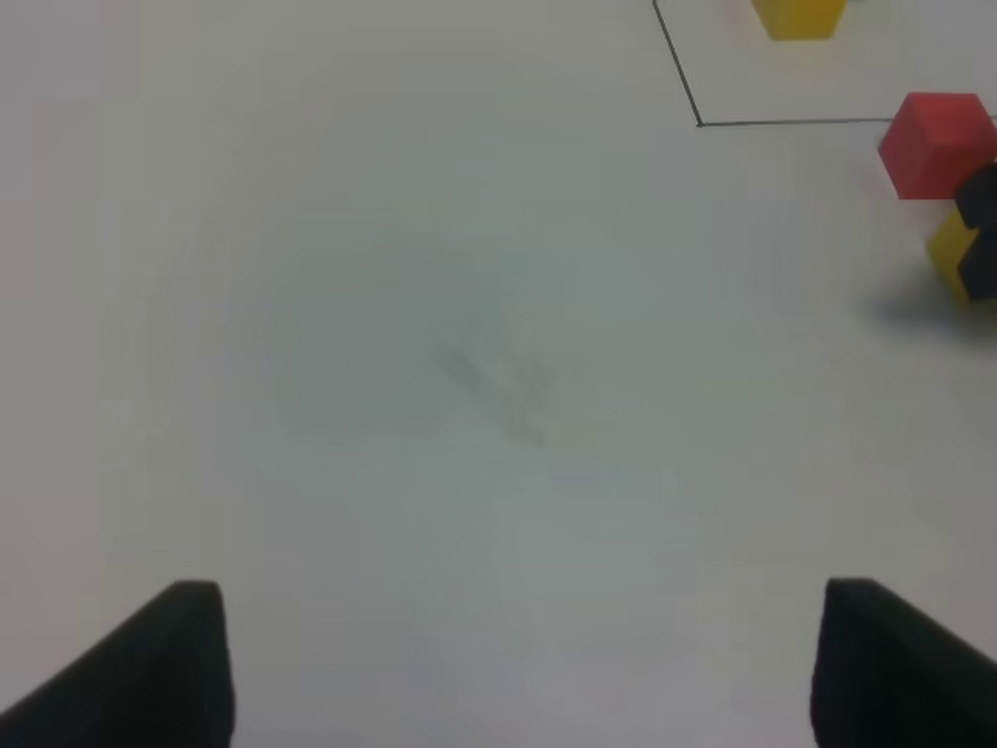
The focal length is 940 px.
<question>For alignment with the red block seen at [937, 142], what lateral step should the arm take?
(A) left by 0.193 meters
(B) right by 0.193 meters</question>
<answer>(B) right by 0.193 meters</answer>
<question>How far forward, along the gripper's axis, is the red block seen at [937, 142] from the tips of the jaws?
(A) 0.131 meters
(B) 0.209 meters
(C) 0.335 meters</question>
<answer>(C) 0.335 meters</answer>
